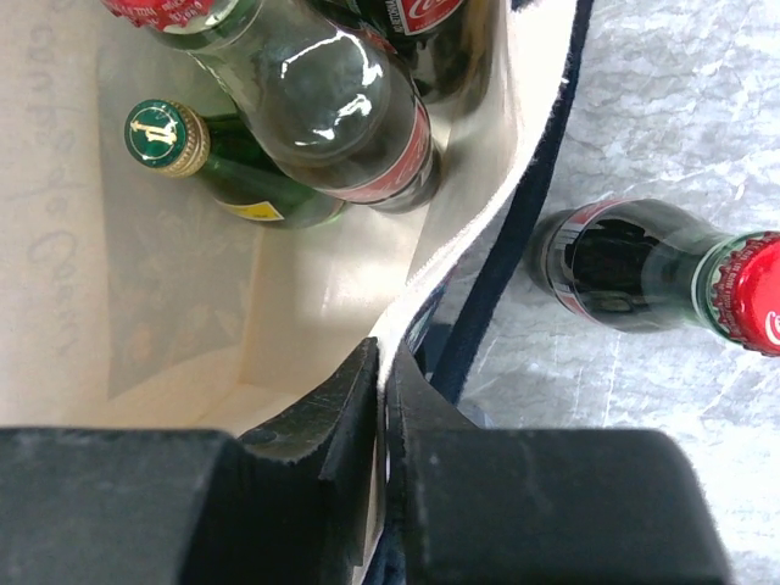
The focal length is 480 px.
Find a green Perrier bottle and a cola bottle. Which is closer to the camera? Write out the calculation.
Green Perrier bottle: at (177, 143), depth ≈ 17.6 cm
Cola bottle: at (329, 102), depth ≈ 15.0 cm
Compare the depths: 15.0 < 17.6
Closer to the camera: cola bottle
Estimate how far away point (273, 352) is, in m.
0.38
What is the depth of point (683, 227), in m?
0.15
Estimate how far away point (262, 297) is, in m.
0.37
